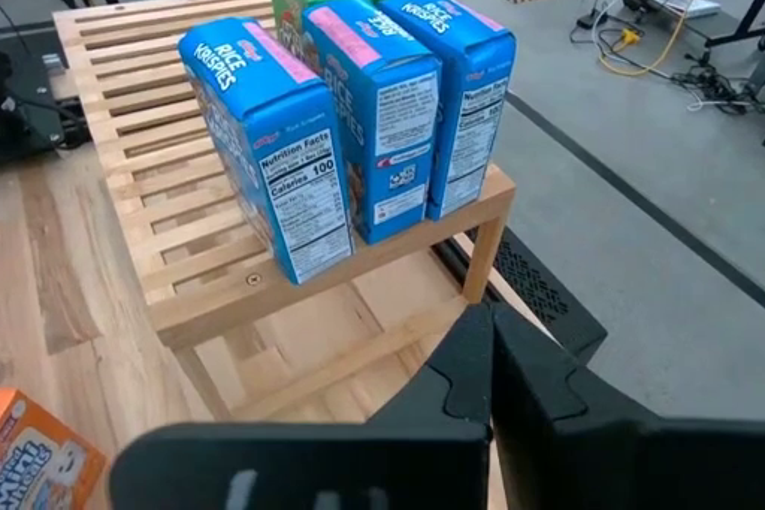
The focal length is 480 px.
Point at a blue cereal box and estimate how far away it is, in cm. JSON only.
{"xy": [265, 100], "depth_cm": 19.4}
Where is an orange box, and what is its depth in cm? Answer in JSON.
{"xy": [30, 465], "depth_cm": 28.8}
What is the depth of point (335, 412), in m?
0.406
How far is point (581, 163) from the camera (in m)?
2.054
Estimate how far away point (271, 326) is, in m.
0.451
